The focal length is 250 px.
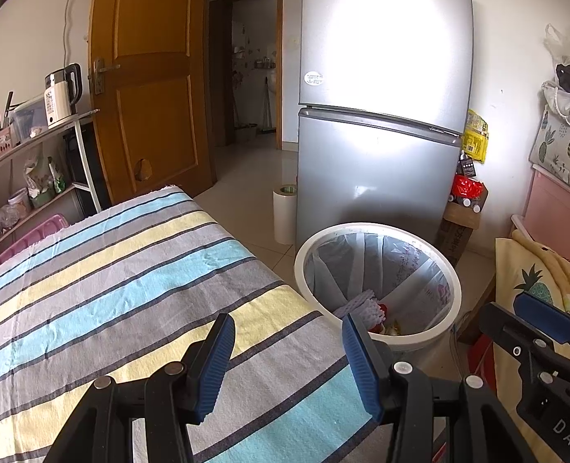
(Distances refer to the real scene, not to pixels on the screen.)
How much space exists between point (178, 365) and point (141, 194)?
1403 millimetres

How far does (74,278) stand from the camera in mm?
244

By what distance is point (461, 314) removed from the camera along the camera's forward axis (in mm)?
776

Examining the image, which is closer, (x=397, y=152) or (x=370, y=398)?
(x=370, y=398)

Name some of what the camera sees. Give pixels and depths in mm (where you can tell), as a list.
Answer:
- white round trash bin (380,228): 417 mm
- silver fridge (380,129): 612 mm
- paper roll (285,212): 1080 mm
- white foam net (361,307)
- striped cloth (119,286): 238 mm
- shelf rack (24,170)

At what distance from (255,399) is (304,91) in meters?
0.746

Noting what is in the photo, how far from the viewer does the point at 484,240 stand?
1.041m

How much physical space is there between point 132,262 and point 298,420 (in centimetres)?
25.9

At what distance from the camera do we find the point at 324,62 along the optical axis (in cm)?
59.0

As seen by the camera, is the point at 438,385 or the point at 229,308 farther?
the point at 229,308

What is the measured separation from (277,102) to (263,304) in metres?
2.590

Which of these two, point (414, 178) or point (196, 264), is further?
point (414, 178)

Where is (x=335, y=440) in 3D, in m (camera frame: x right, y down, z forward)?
(0.032, 0.133, 0.119)

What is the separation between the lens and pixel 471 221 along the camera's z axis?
0.837 meters

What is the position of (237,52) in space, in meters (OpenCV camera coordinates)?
(-0.635, -2.407, 2.732)

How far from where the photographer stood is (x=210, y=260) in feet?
0.906

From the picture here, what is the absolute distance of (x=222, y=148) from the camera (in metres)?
2.766

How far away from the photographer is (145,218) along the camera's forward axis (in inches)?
14.49
